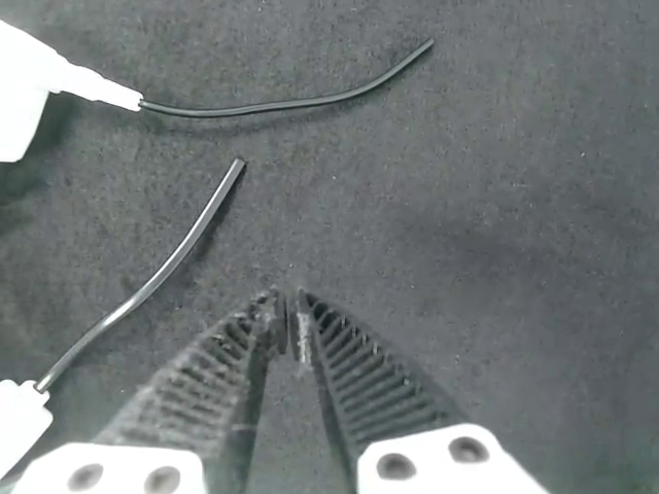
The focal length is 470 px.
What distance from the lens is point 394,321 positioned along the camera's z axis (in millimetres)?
209

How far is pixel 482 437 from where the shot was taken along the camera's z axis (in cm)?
7.8

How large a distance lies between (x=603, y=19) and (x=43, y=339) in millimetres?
277

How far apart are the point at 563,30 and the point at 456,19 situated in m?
0.047

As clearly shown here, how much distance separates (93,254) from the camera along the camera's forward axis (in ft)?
0.653

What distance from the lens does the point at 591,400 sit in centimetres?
21.7

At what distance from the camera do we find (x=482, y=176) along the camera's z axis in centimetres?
20.5

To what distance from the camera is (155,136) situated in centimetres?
19.6

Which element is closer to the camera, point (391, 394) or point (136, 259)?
point (391, 394)

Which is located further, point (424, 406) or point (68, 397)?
point (68, 397)

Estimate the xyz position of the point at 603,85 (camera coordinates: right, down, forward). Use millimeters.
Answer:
(122, -67, 205)

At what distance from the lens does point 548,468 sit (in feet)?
0.718

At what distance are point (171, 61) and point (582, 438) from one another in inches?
9.80

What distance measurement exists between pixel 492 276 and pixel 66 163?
0.189 meters

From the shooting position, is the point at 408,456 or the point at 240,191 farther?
the point at 240,191

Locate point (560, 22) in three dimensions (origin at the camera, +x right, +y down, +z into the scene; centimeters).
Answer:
(10.2, -9.3, 20.1)

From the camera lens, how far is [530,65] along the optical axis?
20.2cm

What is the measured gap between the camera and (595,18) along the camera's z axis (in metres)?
0.202

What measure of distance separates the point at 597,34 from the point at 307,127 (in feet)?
0.433

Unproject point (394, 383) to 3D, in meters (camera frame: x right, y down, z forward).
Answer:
(0.014, 0.029, 0.094)

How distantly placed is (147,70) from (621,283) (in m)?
0.227
